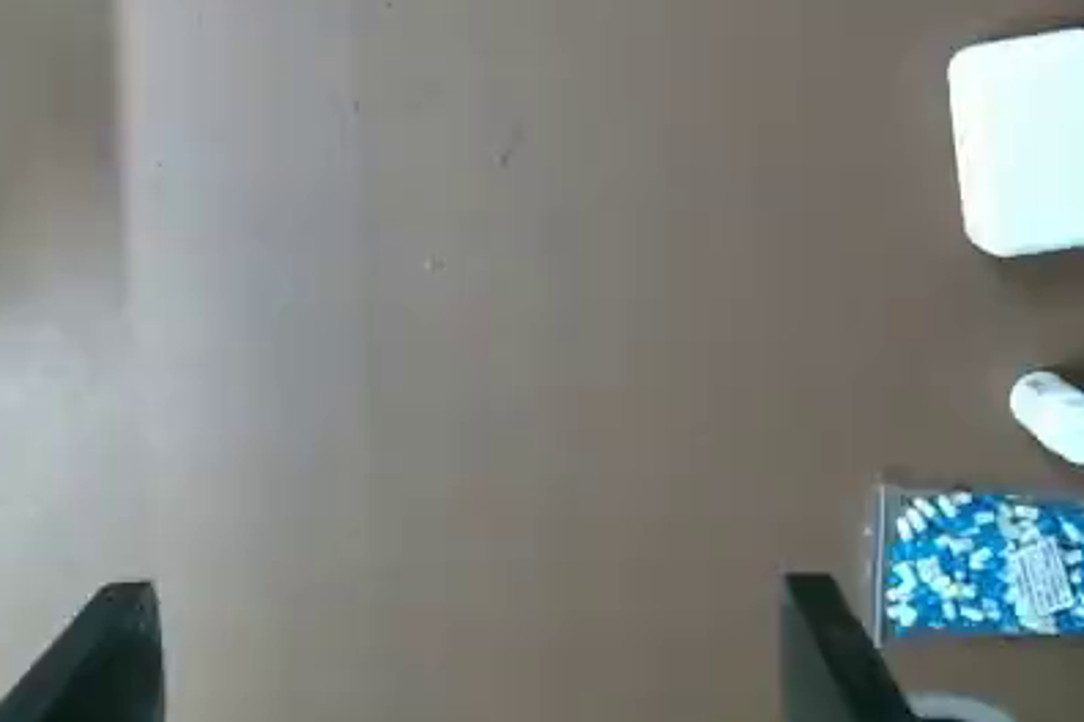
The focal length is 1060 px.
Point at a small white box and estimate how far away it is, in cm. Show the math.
Position in the image: (1041, 140)
Edges: (1028, 37), (1056, 249)
Size in pixels = sqrt((1056 - 1028)^2 + (249 - 37)^2) = 214 px
Real size: about 10.6 cm
Depth = focal length * real size / size in pixels = 1060 * 10.6 / 214 = 52.5 cm
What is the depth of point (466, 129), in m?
0.567
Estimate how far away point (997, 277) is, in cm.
56.5
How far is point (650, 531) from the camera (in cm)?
59.4
